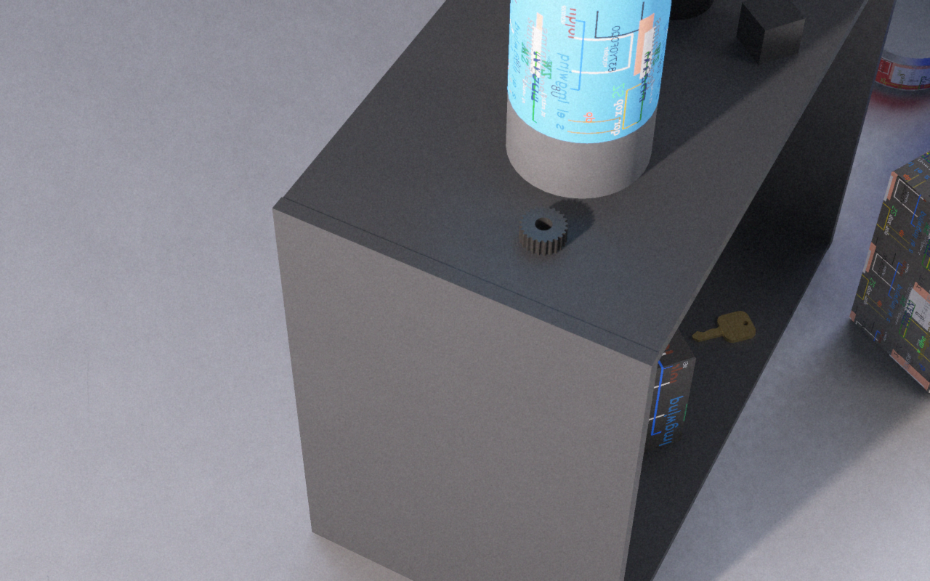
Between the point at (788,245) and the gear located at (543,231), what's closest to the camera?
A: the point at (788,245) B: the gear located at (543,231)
B
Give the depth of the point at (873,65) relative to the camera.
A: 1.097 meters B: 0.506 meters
A
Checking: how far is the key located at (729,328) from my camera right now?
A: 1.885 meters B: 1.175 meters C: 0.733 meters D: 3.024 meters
B
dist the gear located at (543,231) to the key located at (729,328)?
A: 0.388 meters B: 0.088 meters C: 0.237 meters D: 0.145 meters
A
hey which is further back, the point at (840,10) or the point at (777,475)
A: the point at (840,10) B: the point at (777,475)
B
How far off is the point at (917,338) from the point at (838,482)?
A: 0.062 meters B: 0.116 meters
B
